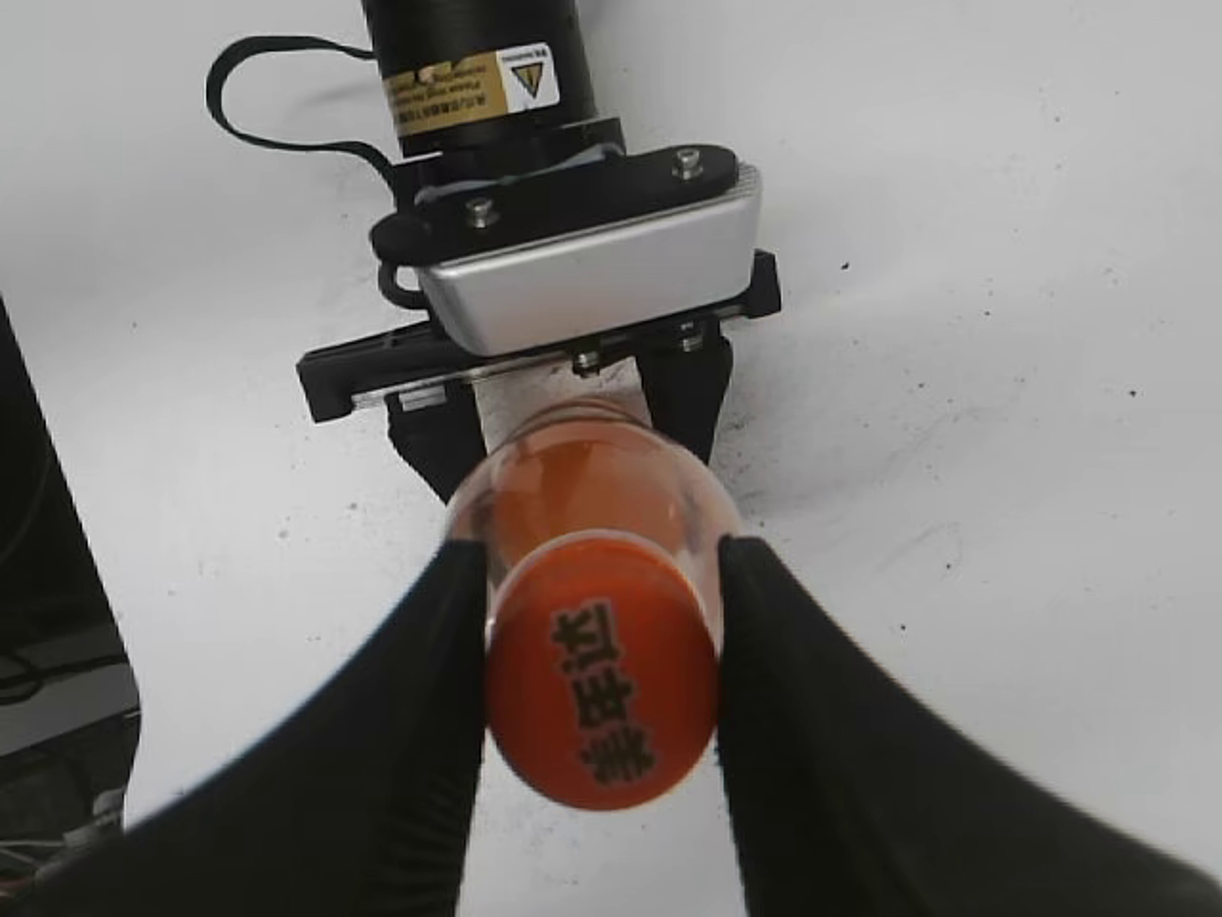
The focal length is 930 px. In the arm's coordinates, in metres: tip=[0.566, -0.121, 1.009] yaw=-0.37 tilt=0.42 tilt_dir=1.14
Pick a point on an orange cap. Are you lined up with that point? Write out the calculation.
Orange cap: at (600, 669)
Spot straight below the gripper: (606, 621)
Offset right in the image: about -0.002 m
Offset up in the image: about -0.002 m
Image right, in the arm's axes = (cos(yaw), sin(yaw)) = (cos(-0.37), sin(-0.37)) = (0.932, -0.362)
Image up, in the arm's axes = (-sin(yaw), cos(yaw)) = (0.362, 0.932)
Move = offset right * image right + offset up * image up = -0.002 * (0.932, -0.362) + (-0.002) * (0.362, 0.932) = (-0.003, -0.001) m
Goal = tip + move = (0.566, -0.121) + (-0.003, -0.001) = (0.563, -0.122) m
Distance to move = sqrt((-0.003)^2 + (-0.001)^2) = 0.003 m
Lined up (within 0.02 m)? 0.003 < 0.02, so yes
